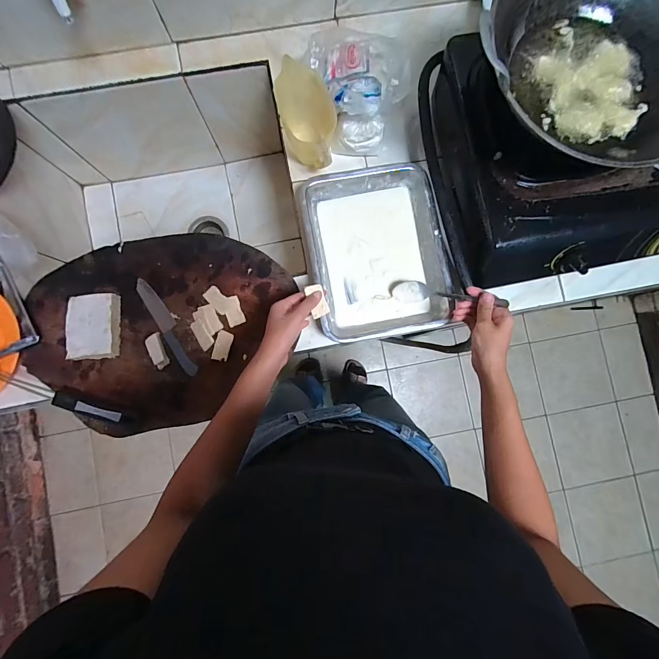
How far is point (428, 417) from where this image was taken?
1.355m

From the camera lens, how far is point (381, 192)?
23.47 inches

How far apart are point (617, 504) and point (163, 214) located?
189.9 centimetres

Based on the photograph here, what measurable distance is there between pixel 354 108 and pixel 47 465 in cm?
153.4

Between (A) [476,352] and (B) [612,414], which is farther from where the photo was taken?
(B) [612,414]

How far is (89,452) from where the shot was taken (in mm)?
1238

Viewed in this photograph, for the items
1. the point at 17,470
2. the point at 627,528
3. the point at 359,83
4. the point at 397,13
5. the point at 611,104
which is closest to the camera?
the point at 611,104

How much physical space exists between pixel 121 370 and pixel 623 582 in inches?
70.49

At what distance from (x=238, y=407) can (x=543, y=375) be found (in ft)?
4.416

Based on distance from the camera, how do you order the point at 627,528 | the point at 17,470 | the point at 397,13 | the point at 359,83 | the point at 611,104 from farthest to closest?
the point at 627,528 → the point at 17,470 → the point at 397,13 → the point at 359,83 → the point at 611,104

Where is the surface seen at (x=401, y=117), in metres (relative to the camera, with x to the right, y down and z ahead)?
(0.131, -0.385, 0.611)

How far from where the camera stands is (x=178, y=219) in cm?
87.2

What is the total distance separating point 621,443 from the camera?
134.6cm

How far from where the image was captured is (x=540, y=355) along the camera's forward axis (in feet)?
4.396

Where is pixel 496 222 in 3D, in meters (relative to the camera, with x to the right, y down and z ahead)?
(0.238, -0.152, 0.479)

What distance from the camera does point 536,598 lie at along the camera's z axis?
19.0 cm

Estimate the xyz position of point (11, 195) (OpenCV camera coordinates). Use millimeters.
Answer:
(-605, -254, 639)

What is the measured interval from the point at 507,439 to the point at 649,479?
145.5 cm

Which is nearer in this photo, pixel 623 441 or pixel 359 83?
pixel 359 83

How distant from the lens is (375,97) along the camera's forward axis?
51.4cm

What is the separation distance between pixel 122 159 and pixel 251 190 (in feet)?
1.004

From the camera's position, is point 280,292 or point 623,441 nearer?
point 280,292

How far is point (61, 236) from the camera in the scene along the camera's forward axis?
0.729 metres
